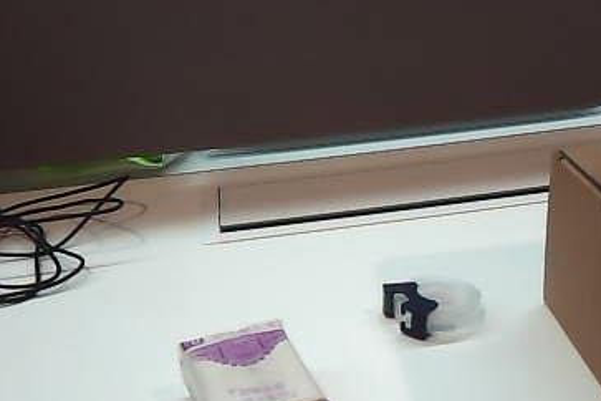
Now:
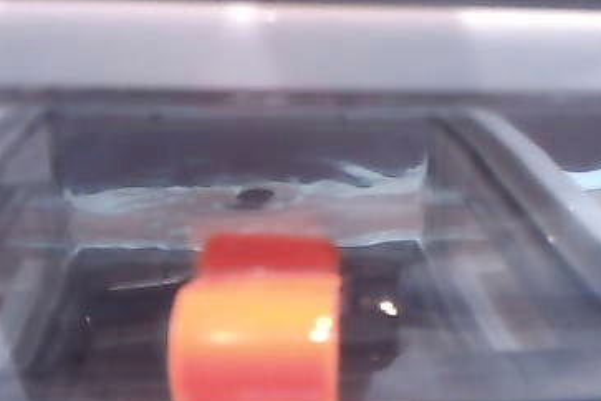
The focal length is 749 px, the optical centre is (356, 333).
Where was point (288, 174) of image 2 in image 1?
out of view
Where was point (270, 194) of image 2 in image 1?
out of view
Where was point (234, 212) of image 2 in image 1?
out of view
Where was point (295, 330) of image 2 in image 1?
out of view
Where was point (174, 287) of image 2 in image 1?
out of view
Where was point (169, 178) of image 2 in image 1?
out of view
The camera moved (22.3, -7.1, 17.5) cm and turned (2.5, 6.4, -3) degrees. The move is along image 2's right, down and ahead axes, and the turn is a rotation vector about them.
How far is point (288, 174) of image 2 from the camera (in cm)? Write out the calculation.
In image 1: out of view, so can't triangulate
Depth ≈ 8.5 cm
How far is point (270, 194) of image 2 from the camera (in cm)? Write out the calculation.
In image 1: out of view, so can't triangulate
Depth ≈ 8.6 cm
